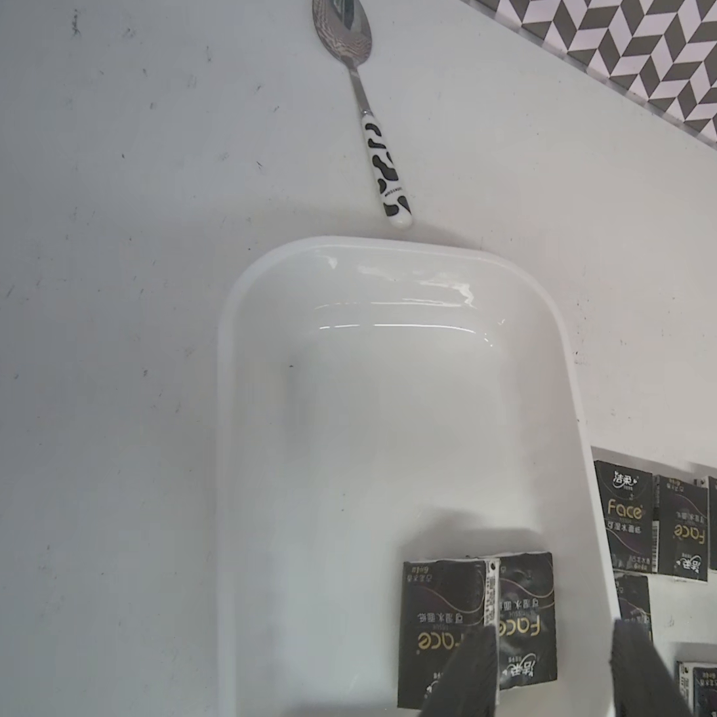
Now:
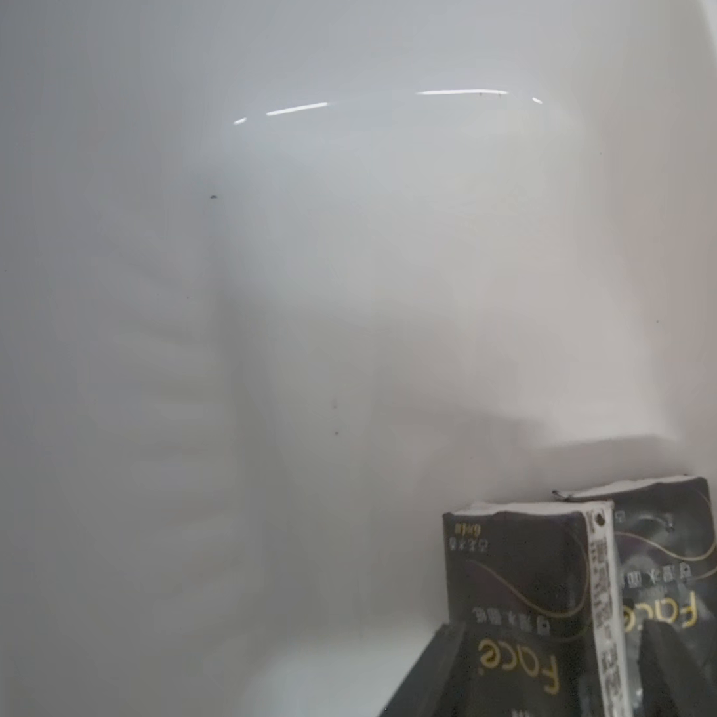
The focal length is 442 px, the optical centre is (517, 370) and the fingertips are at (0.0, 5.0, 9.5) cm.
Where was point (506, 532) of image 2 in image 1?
[442, 570]
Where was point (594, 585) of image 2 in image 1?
[486, 600]
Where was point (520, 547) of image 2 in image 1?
[450, 578]
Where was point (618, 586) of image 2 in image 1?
[499, 606]
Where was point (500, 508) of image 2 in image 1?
[438, 559]
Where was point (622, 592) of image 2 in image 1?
[500, 611]
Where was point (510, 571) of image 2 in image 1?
[444, 591]
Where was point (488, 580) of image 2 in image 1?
[430, 597]
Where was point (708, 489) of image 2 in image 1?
[552, 559]
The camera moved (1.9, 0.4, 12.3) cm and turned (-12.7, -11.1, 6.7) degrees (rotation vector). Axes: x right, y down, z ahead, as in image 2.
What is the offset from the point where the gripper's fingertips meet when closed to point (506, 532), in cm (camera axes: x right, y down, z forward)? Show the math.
Match in image 1: (442, 570)
Lens distortion: small, but non-square pixels can throw off triangulation
Estimated depth ≈ 11.7 cm
Right of the camera ≈ -0.3 cm
Down from the camera ≈ 4.0 cm
From the fingertips = (right, down, depth) - fingertips = (-0.3, 4.0, 11.7) - (0.0, 5.0, 9.5) = (-0.3, -1.0, 2.2) cm
Between the fingers? no
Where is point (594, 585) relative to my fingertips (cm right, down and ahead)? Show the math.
Match in image 1: (486, 600)
Lens distortion: small, but non-square pixels can throw off triangulation
Estimated depth ≈ 10.7 cm
Right of the camera ≈ 1.9 cm
Down from the camera ≈ 4.9 cm
From the fingertips = (right, down, depth) - fingertips = (1.9, 4.9, 10.7) - (0.0, 5.0, 9.5) = (1.9, -0.1, 1.2) cm
Between the fingers? maybe
